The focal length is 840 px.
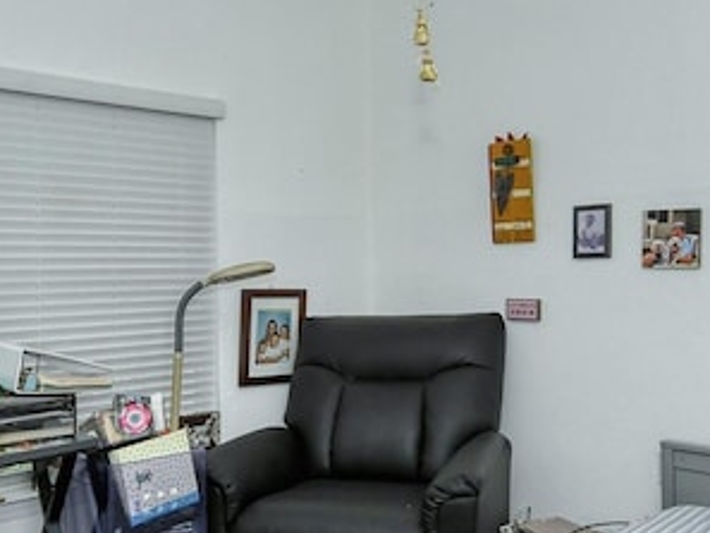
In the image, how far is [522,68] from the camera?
346 centimetres

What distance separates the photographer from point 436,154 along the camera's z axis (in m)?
3.80

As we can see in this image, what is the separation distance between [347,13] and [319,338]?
1607 millimetres

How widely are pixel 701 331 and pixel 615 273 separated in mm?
393

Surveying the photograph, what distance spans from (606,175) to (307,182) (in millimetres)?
1394

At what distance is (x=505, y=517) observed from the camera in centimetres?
309

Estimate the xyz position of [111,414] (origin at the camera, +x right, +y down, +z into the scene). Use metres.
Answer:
(-0.81, 0.50, 2.84)

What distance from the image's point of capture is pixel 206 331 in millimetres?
3588

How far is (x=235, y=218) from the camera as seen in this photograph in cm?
366

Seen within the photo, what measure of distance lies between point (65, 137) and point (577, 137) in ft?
6.33

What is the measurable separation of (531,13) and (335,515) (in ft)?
6.94

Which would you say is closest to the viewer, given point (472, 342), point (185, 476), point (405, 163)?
point (185, 476)

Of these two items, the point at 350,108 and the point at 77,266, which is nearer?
the point at 77,266

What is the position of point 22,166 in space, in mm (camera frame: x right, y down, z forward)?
(-1178, -353, 3090)

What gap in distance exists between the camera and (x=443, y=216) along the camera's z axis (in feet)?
12.3

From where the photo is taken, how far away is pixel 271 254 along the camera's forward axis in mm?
3772

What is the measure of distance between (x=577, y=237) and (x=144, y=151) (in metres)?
1.73

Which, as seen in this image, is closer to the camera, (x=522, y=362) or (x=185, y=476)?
(x=185, y=476)

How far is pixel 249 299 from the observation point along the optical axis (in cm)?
369

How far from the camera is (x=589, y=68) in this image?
3230mm

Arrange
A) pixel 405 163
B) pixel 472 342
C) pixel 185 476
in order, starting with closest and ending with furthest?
pixel 185 476 < pixel 472 342 < pixel 405 163

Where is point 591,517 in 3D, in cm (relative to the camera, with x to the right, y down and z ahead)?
(91, 96, 315)

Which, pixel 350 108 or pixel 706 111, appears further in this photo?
pixel 350 108
